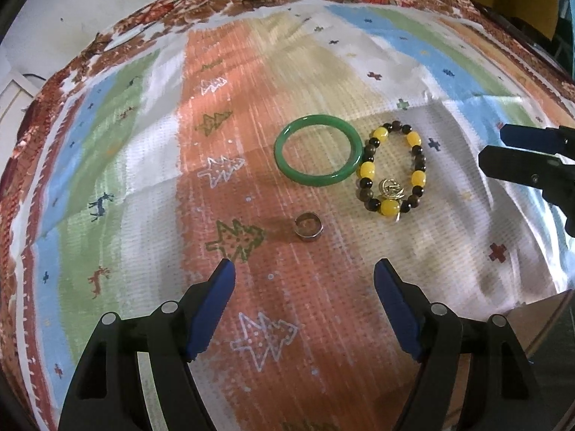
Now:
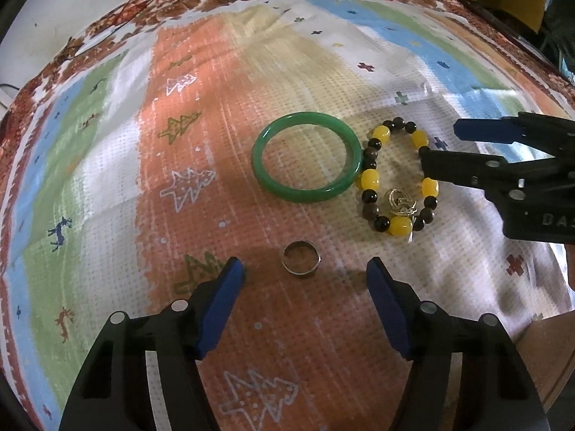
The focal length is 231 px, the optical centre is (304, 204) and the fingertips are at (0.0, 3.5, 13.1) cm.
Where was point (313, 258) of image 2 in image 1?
[318, 228]
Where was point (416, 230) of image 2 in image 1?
[403, 212]
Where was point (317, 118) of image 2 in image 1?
[328, 120]
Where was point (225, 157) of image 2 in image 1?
[252, 148]
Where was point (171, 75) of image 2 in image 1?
[204, 77]
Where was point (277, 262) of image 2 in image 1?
[289, 229]
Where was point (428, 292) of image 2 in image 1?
[410, 263]
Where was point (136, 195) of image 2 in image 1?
[176, 176]
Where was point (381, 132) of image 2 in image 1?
[380, 133]
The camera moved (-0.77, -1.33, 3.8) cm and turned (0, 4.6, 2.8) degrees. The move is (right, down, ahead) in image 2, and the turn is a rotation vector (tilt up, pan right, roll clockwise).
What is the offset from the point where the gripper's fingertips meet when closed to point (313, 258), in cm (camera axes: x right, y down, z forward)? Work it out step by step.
Same point in image 1: (318, 228)
Lens distortion: small
With the camera's turn undone = (318, 228) rotated by (0, -4.6, -2.8) degrees = (301, 228)
Disparity in y = 228 - 258 = -30 px
Pixels from centre = 228 - 204 = 24 px
Depth = (focal length * move down - pixels from centre * move ahead) / disparity = (231 * (-1.33) - 24 * 3.8) / (-30) = (-307.23 - 91.2) / (-30) = -398.43 / (-30) = 13.3 cm
Right of the camera = (x - centre x) * depth / focal length = (313 - 304) * 13.3 / 231 = 0.5 cm
Down from the camera = (y - centre y) * depth / focal length = (258 - 204) * 13.3 / 231 = 3.1 cm
Offset = (right, down, depth) - fingertips = (0.5, 3.1, 13.3) - (0.0, 3.5, 13.1) = (0.5, -0.4, 0.2) cm
If I closed now, would that point be between the fingertips? yes
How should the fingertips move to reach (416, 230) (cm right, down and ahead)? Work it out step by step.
Same point in image 1: (403, 212)
Lens distortion: small
With the camera's turn undone = (403, 212) rotated by (0, -4.6, -2.8) degrees = (382, 208)
Disparity in x = 382 - 416 = -34 px
Pixels from centre = 382 - 304 = 78 px
Depth = (focal length * move right - pixels from centre * move ahead) / disparity = (231 * (-0.77) - 78 * 3.8) / (-34) = (-177.87 - 296.4) / (-34) = -474.27 / (-34) = 13.9 cm
Right of the camera ~ 7.4 cm
Down from the camera ~ 1.7 cm
Offset = (right, down, depth) - fingertips = (7.4, 1.7, 13.9) - (0.0, 3.5, 13.1) = (7.4, -1.8, 0.8) cm
If I closed now, would that point be between the fingertips? no
